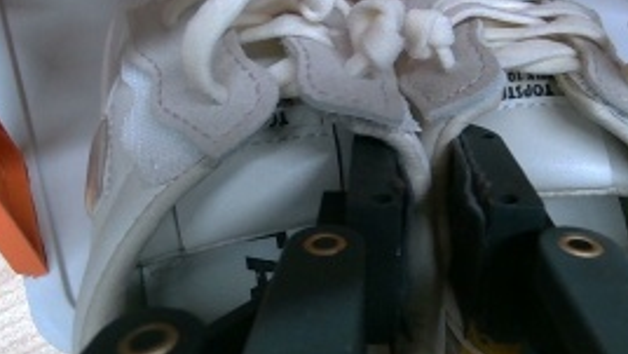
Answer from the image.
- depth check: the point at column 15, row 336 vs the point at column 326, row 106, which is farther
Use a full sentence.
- Between the point at column 15, row 336 and the point at column 326, row 106, the greater distance from the camera belongs to the point at column 15, row 336.
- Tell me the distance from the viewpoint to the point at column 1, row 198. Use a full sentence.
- The point at column 1, row 198 lies at roughly 5.5 in from the camera.
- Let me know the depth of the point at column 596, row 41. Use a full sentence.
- From the viewpoint of this photo, the point at column 596, row 41 is 3.9 in away.
